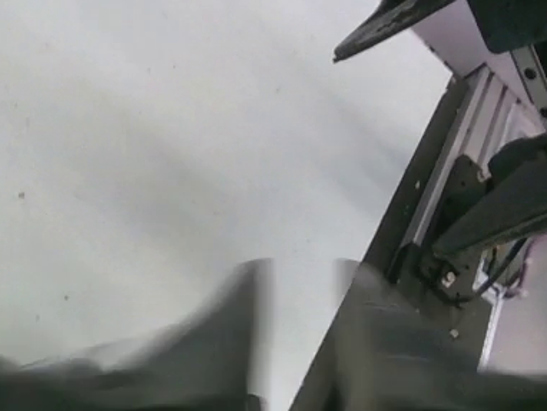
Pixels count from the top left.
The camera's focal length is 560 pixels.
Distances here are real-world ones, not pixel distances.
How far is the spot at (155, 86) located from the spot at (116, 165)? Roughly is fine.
9 centimetres
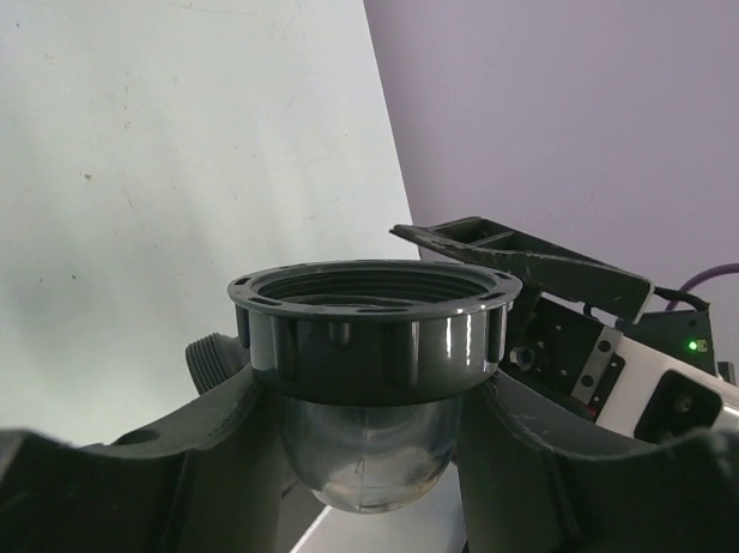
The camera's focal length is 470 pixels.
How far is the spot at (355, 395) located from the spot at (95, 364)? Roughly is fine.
32 centimetres
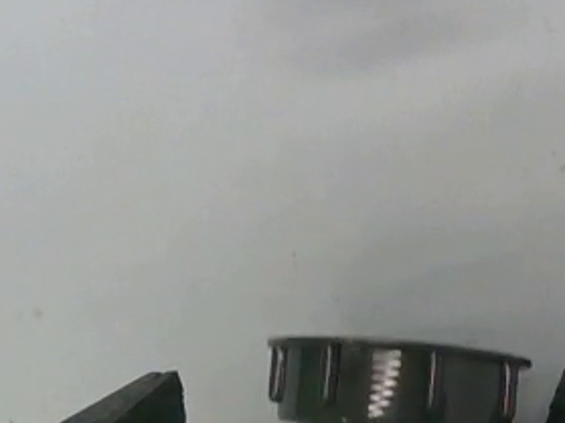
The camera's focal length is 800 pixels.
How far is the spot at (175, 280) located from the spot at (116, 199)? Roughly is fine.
3 centimetres
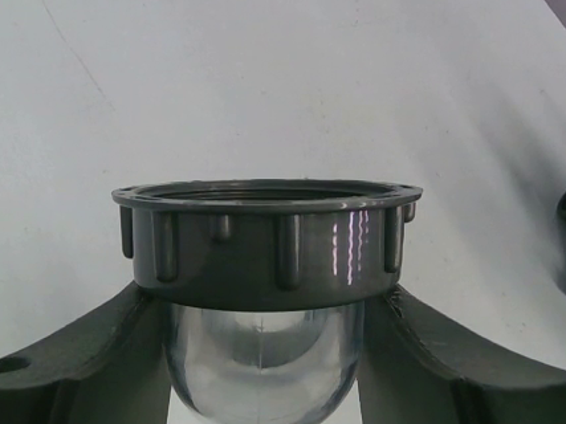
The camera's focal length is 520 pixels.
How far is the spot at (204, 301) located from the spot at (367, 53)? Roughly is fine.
47 centimetres
